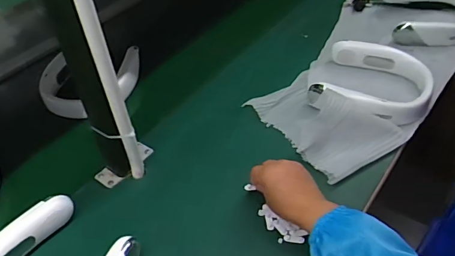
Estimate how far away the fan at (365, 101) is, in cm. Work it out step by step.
Endpoints: (307, 78), (429, 103)
Physical size ≈ 22.8 cm
Size in pixels = sqrt((429 - 307)^2 + (103 - 78)^2) = 125 px
Focal length ≈ 420 px
Depth = focal length * physical size / size in pixels = 420 * 22.8 / 125 = 76.6 cm
